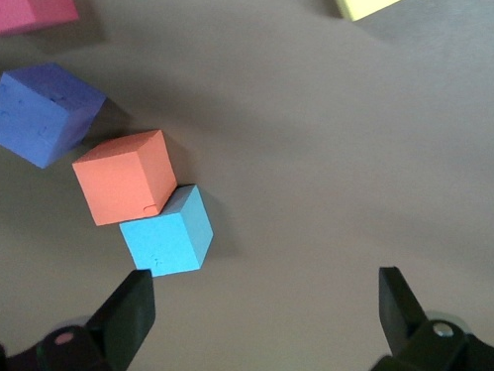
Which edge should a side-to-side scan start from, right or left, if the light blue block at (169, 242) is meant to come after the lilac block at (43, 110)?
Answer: left
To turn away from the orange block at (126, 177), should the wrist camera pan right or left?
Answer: right
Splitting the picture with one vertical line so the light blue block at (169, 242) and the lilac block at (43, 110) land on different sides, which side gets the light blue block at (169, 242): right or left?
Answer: right
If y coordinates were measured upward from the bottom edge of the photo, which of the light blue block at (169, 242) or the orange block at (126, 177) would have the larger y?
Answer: the orange block
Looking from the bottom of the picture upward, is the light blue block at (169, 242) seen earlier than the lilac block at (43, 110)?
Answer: yes
